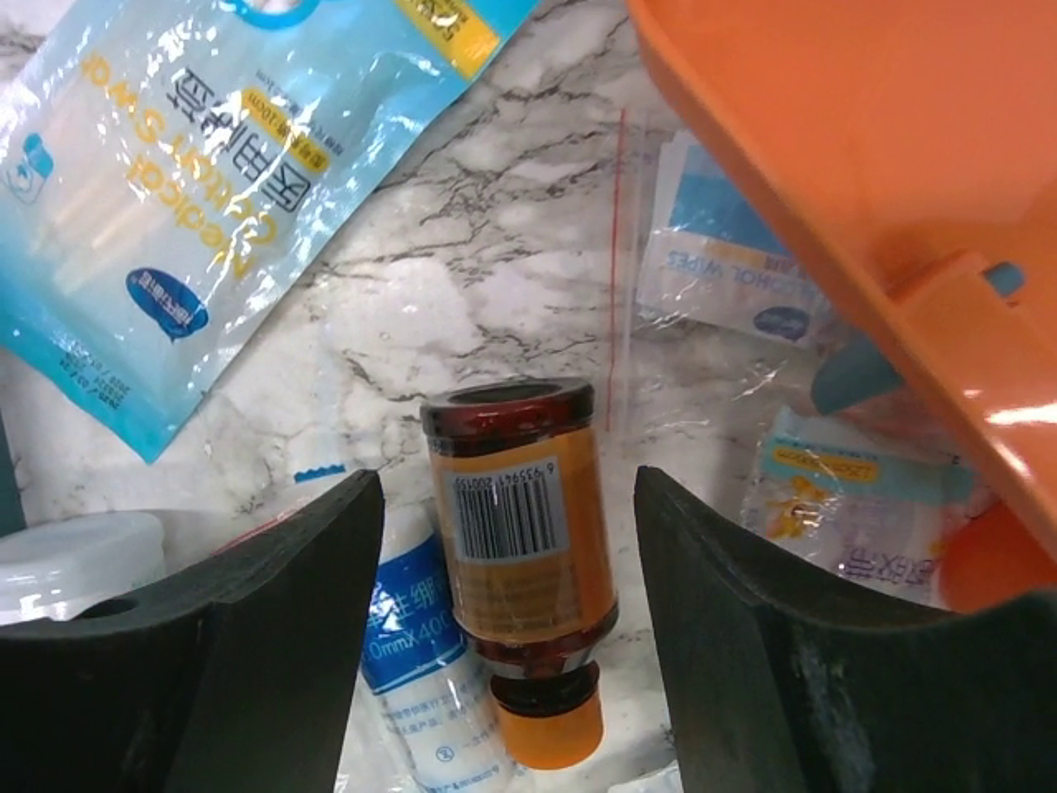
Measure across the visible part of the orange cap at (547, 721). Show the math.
Real size ≈ 2.7 cm
Edge pixels: (501, 728), (601, 713)
Apparent size = √((601 - 501)² + (728 - 713)²) = 101 px
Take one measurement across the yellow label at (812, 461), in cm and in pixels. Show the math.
Real size ≈ 2.9 cm
Edge pixels: (773, 454), (878, 475)
Apparent size = √((878 - 773)² + (475 - 454)²) = 107 px
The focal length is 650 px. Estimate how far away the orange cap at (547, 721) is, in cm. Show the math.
Distance from the camera = focal length · real size / apparent size = 650 · 2.7 / 101 = 17.4 cm
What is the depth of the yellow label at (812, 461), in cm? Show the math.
Distance from the camera = focal length · real size / apparent size = 650 · 2.9 / 107 = 17.6 cm
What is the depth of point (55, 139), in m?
0.172
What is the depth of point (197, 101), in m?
0.165
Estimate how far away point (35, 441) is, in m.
0.195
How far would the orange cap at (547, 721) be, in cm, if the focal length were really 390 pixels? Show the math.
Distance from the camera = focal length · real size / apparent size = 390 · 2.7 / 101 = 10.4 cm
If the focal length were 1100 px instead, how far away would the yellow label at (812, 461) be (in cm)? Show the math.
Distance from the camera = focal length · real size / apparent size = 1100 · 2.9 / 107 = 29.8 cm
